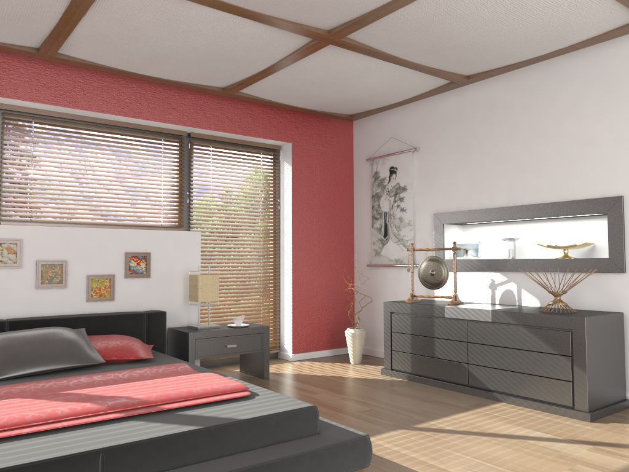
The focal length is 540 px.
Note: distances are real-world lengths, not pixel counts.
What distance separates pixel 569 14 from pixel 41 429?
3.34m

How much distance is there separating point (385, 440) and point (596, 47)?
9.84 ft

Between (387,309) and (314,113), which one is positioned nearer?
(387,309)

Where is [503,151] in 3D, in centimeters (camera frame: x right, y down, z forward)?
(151, -67, 434)

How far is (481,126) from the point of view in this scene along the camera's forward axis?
4.51m

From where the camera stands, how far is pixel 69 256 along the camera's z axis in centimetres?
395

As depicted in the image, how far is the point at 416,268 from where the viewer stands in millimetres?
5040

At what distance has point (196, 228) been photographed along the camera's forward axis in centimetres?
492

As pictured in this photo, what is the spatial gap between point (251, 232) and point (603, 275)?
2987 millimetres

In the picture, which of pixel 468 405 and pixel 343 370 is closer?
pixel 468 405

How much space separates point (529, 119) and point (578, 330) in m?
1.71

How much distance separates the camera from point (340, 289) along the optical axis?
18.4 ft

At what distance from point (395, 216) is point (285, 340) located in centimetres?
161

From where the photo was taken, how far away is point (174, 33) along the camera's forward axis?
10.9ft

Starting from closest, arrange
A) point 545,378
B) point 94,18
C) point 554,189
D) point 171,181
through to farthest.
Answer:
point 94,18
point 545,378
point 554,189
point 171,181

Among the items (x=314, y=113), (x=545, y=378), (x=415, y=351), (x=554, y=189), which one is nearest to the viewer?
(x=545, y=378)

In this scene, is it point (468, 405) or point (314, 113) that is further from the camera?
point (314, 113)

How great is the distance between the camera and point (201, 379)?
2698 millimetres

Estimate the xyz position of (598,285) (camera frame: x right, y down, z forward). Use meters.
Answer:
(1.94, 0.34, 3.72)

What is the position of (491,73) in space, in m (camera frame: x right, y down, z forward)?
(1.34, -1.23, 4.12)

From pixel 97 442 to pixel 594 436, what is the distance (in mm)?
2511

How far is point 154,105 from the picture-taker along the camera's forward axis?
14.7 ft

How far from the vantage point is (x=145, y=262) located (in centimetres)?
429
